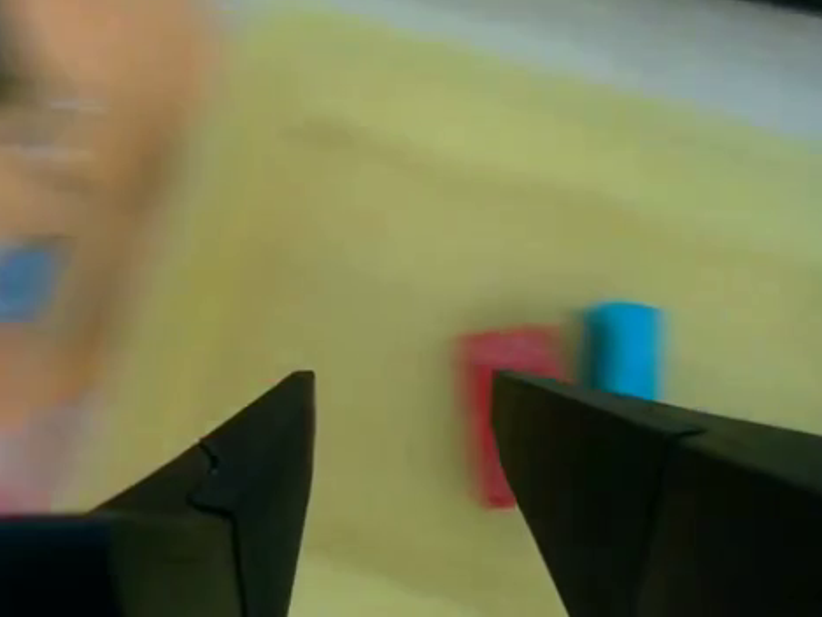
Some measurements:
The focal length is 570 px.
Measured along the approach axis, the fingertips are short of the red plug block located at 521,351 by 9 centimetres.
From the hand's current position, the red plug block located at 521,351 is to the right.
